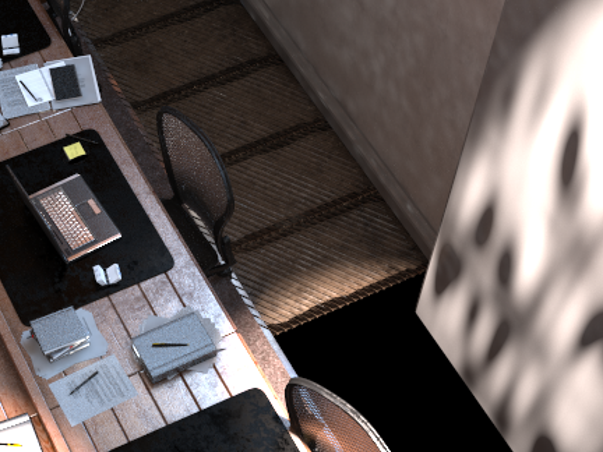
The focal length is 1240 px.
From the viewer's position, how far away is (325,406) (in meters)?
4.51

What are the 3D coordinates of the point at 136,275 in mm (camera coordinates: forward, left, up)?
(5056, 679, -202)

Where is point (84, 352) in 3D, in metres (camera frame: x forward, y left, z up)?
(4.83, 0.86, -0.50)

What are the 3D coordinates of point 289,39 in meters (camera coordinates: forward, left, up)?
(6.78, 0.07, 1.00)

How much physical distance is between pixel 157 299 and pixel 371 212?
1.62 m

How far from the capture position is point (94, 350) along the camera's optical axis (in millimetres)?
4836

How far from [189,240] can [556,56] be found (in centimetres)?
202

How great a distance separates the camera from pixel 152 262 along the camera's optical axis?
5.10m

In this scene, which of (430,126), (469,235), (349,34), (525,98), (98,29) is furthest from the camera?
(98,29)

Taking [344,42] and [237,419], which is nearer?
[237,419]

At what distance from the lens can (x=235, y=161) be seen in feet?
21.0

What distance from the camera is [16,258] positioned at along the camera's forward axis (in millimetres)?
5057

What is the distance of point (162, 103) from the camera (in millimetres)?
6607

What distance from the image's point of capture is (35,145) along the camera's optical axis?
543 cm

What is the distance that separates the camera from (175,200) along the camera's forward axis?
224 inches

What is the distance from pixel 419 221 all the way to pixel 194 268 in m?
1.45

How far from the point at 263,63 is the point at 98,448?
2.88 metres

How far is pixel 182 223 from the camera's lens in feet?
18.3

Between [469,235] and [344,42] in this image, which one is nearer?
[469,235]

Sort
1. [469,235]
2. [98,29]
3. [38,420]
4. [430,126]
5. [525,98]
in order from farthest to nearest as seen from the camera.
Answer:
[98,29]
[430,126]
[469,235]
[38,420]
[525,98]

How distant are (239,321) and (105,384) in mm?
1187

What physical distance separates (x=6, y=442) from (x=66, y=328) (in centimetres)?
52

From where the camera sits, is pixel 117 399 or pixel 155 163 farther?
pixel 155 163
